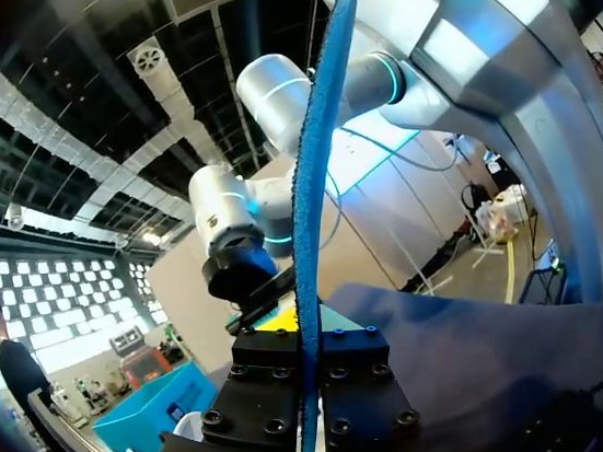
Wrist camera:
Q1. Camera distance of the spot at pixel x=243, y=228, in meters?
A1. About 0.33 m from the camera.

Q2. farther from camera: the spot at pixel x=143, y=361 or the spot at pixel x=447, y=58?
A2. The spot at pixel x=143, y=361 is more distant.

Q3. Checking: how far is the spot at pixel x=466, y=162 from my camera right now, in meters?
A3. It's about 2.10 m away.

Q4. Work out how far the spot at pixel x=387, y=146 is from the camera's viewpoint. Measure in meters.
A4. The spot at pixel x=387, y=146 sits about 1.68 m away.

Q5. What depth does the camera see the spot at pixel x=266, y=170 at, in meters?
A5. 2.24 m from the camera.

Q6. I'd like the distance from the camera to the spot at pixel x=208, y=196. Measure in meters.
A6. Roughly 0.36 m.

